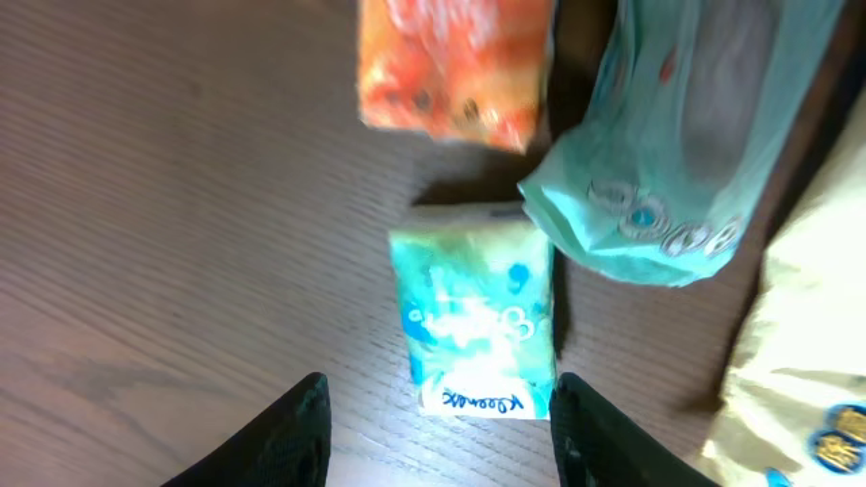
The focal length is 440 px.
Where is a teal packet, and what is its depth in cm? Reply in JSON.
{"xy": [470, 249], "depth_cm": 13.1}
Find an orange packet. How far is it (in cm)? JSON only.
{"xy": [455, 53], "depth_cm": 11.4}
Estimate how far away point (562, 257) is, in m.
0.16
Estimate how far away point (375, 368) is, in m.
0.19
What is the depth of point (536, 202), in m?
0.12
